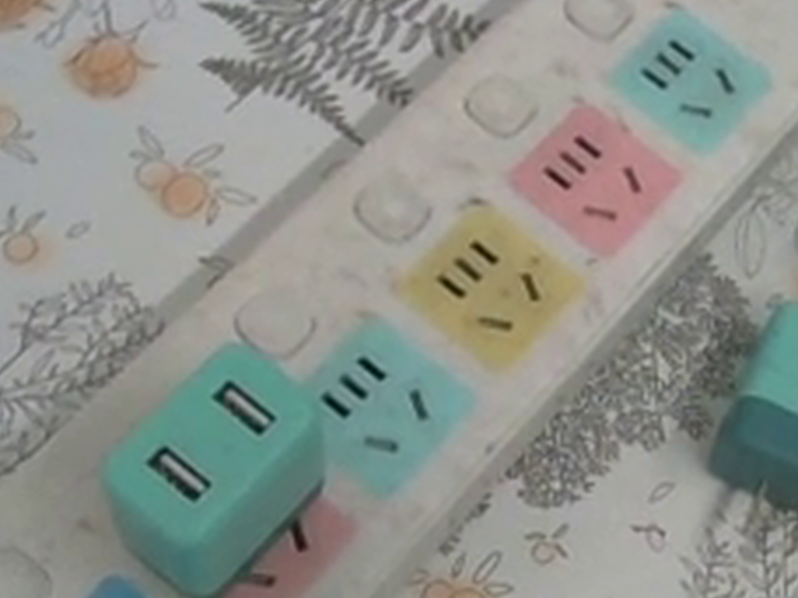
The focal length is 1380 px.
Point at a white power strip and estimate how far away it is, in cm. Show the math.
Position in the image: (463, 271)
Opposite edges: (267, 235), (502, 470)
Span in pixels = sqrt((502 - 267)^2 + (470 - 235)^2) = 332 px
True span ≈ 8.0 cm
Depth = focal length * true span / span in pixels = 1380 * 8.0 / 332 = 33.3 cm
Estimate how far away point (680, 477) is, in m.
0.361
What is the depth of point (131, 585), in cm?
29.6
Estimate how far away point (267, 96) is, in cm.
37.5
